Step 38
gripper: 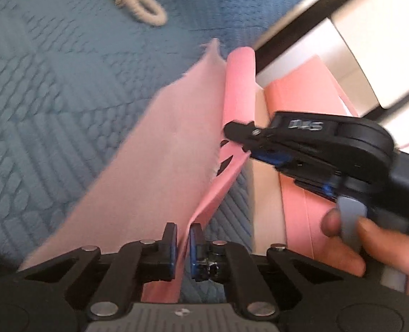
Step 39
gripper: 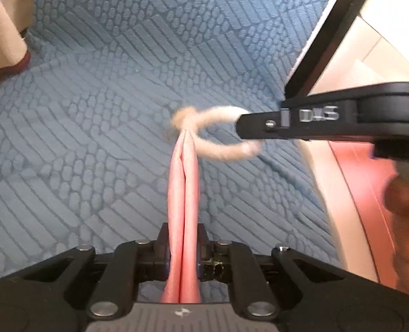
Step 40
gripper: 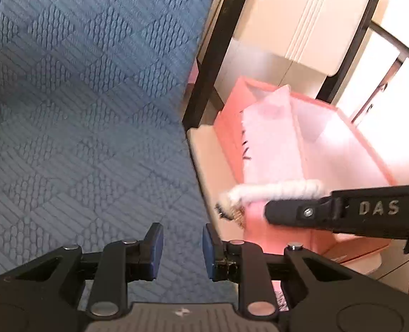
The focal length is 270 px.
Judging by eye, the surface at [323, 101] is 0.629 m from the camera.
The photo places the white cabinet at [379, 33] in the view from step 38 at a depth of 0.370 m.
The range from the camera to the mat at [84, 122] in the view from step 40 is 0.424 m.
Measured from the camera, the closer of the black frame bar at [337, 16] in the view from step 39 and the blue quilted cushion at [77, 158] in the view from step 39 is the blue quilted cushion.
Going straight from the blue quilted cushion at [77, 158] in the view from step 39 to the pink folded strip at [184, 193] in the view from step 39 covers 0.115 m.
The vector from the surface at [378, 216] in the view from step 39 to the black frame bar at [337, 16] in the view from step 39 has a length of 0.283 m.
